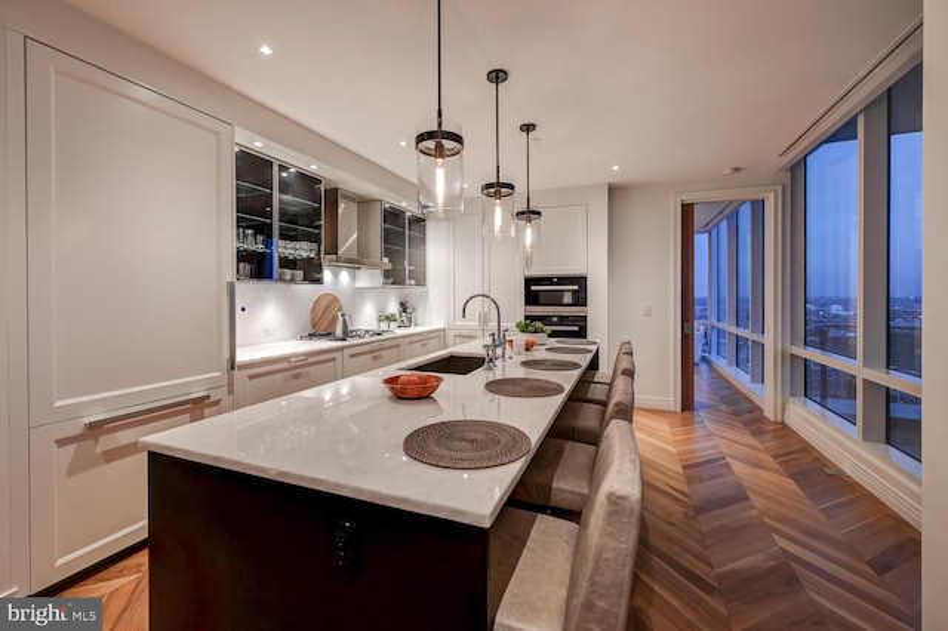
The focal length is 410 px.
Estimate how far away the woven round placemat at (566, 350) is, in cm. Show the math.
Endpoints: (545, 350), (592, 350)
Actual size ≈ 34.3 cm
Apparent size = 592 − 545 = 47 px
Depth = focal length × actual size / apparent size = 410 × 34.3 / 47 = 299.2 cm
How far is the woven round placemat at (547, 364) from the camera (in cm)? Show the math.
Endpoints: (520, 364), (580, 365)
Actual size ≈ 35.5 cm
Apparent size = √((580 − 520)² + (365 − 364)²) = 60 px
Depth = focal length × actual size / apparent size = 410 × 35.5 / 60 = 242.6 cm
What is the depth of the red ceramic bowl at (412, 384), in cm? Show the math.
Endpoints: (382, 381), (442, 381)
Actual size ≈ 24.4 cm
Apparent size = 442 − 382 = 60 px
Depth = focal length × actual size / apparent size = 410 × 24.4 / 60 = 166.7 cm
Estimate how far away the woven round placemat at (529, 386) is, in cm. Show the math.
Endpoints: (484, 387), (565, 388)
Actual size ≈ 36.5 cm
Apparent size = √((565 − 484)² + (388 − 387)²) = 81 px
Depth = focal length × actual size / apparent size = 410 × 36.5 / 81 = 184.8 cm
